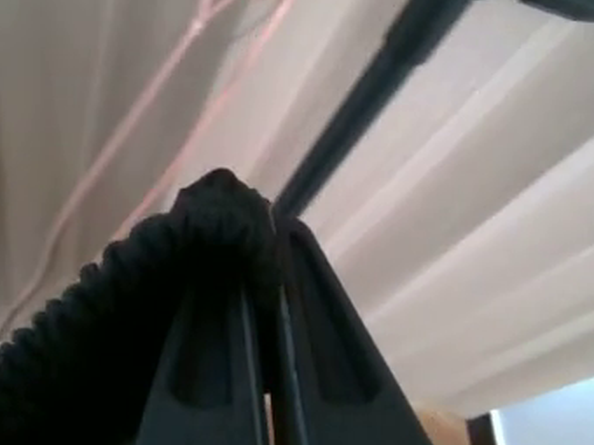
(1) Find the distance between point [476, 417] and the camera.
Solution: Roughly 151.8 cm
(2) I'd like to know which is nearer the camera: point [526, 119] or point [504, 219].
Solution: Point [526, 119]
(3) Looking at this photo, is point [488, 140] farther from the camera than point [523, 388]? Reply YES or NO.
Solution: NO
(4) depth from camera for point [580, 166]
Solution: Roughly 69.4 cm
